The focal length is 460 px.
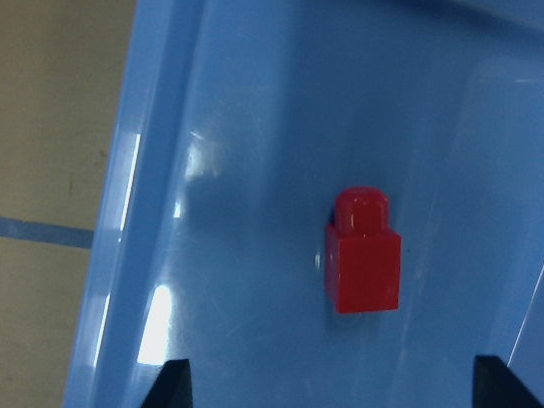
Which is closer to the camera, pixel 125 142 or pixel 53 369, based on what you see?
pixel 125 142

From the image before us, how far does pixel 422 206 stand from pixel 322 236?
0.05 meters

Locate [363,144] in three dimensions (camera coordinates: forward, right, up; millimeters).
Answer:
(216, 43, 28)

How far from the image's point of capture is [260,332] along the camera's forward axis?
0.750 feet

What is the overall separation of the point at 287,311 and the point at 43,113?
0.463ft

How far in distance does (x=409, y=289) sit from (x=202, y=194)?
115 millimetres

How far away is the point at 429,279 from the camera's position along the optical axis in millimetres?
235

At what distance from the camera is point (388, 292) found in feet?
0.69

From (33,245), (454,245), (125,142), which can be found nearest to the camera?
(125,142)

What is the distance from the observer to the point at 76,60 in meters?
0.20

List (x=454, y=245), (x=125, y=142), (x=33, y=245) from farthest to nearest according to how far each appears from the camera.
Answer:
(x=454, y=245), (x=33, y=245), (x=125, y=142)

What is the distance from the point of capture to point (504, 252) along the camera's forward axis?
0.24 meters

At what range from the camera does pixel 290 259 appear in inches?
8.79

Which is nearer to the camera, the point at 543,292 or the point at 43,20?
the point at 43,20

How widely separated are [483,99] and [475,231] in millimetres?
66

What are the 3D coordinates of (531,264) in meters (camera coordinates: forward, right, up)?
(0.240, 0.138, -0.032)

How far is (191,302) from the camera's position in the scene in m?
0.22

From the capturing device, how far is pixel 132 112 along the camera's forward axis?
184 millimetres

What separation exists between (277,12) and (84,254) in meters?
0.14

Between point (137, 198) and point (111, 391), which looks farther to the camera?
point (111, 391)

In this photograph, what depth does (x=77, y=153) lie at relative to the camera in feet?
0.67

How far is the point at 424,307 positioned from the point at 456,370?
0.04 m

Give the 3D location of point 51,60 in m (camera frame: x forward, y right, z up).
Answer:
(0.195, -0.091, 0.059)
